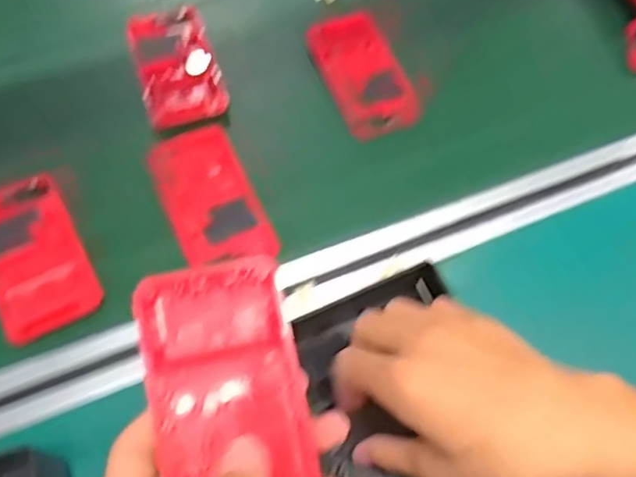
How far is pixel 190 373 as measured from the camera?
265 mm

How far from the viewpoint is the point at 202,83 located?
1.702 ft

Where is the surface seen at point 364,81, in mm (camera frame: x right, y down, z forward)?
(40, -133, 516)

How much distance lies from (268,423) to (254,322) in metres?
0.045

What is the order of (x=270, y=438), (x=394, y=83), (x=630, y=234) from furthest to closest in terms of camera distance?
1. (x=630, y=234)
2. (x=394, y=83)
3. (x=270, y=438)

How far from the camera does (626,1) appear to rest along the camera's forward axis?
561 mm

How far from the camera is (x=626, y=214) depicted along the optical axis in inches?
63.02

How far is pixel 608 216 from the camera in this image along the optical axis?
1.549 meters

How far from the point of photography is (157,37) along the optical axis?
0.540m

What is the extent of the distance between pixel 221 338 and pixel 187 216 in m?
0.203

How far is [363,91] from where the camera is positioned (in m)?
0.512

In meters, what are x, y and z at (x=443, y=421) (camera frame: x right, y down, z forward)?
(0.060, 0.088, 0.285)

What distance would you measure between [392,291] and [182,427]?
20.1 cm

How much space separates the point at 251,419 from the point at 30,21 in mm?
572

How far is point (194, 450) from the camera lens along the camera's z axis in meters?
0.255

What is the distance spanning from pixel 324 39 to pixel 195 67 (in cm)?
11.4

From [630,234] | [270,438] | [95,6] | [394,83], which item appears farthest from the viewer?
[630,234]

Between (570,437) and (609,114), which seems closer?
(570,437)

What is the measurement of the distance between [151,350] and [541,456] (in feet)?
0.608

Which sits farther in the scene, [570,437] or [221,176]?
[221,176]

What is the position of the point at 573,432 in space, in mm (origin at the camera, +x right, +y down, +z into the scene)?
(122, 92, 276)

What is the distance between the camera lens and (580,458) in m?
0.274

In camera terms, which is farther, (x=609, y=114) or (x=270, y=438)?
(x=609, y=114)
